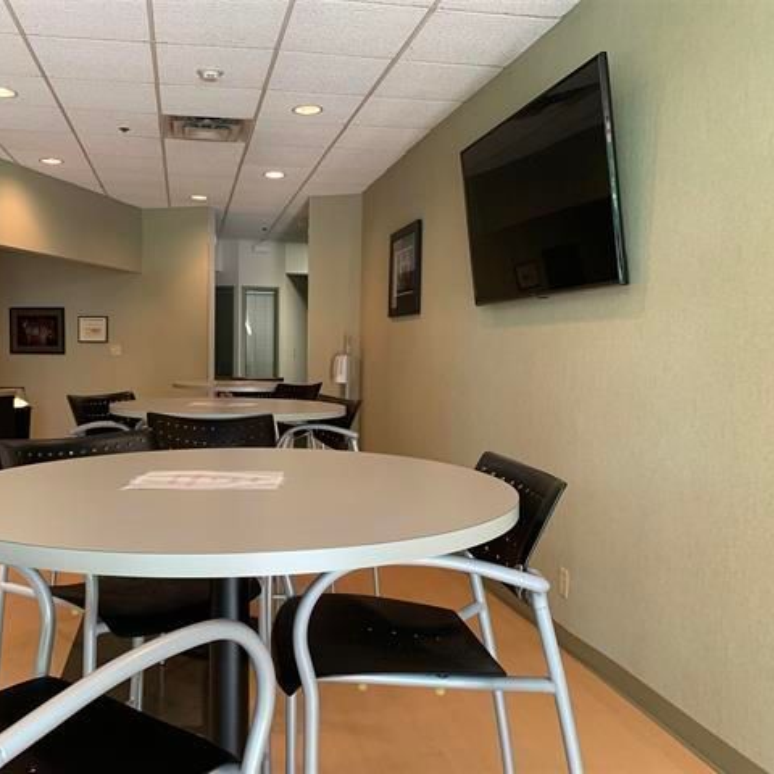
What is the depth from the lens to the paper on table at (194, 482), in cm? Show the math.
Edges: (129, 481), (283, 480)
True span across the view ≈ 33.9 cm
Span in pixels = √((283 - 129)² + (481 - 480)²) = 154 px
Focal length ≈ 690 px
Distance = focal length × true span / span in pixels = 690 × 33.9 / 154 = 151.9 cm
